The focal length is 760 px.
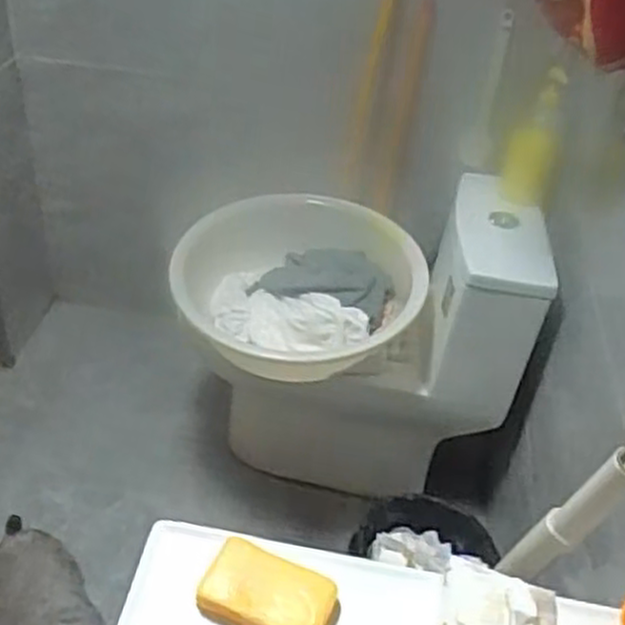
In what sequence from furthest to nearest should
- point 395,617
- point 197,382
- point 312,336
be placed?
point 197,382 → point 312,336 → point 395,617

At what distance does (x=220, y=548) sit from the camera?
66.9cm

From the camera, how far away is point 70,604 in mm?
1143

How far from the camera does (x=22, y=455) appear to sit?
64.47 inches

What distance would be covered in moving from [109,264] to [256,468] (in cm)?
67.1

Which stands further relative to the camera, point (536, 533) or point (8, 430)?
point (8, 430)

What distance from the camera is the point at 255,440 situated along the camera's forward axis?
167.9cm

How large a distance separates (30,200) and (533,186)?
119.7 centimetres

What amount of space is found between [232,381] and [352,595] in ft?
3.348

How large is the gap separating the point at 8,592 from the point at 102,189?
1017 mm

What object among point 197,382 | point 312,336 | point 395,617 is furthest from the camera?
point 197,382

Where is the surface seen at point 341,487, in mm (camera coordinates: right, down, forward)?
(59, 368, 1644)

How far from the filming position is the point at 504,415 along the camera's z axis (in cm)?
140.4

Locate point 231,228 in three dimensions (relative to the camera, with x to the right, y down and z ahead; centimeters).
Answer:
(-16.7, -17.3, 152.5)

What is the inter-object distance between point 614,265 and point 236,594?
1127mm

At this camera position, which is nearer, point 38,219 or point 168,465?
point 168,465

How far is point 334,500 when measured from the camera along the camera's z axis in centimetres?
164.5

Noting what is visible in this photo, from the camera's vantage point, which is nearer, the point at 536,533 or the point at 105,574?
the point at 536,533

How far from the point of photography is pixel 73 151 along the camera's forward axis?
5.855ft

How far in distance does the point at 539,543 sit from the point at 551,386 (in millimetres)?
593

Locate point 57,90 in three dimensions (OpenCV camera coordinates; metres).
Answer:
(-0.585, -0.510, 1.672)

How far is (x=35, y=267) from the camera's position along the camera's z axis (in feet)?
6.321

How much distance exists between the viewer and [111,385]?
5.908 feet
